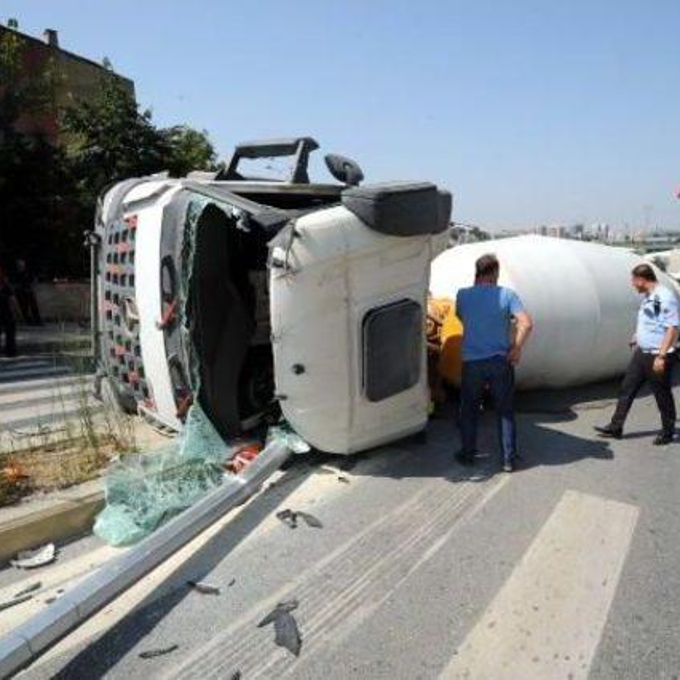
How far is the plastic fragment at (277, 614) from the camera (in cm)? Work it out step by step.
Edge pixels: (258, 623), (298, 603)
True span ≈ 21.2 cm
Span in the image = √((298 - 258)² + (623 - 603)²) = 45 px
Focal length ≈ 650 px
Depth = focal length × true span / span in the image = 650 × 21.2 / 45 = 306.2 cm
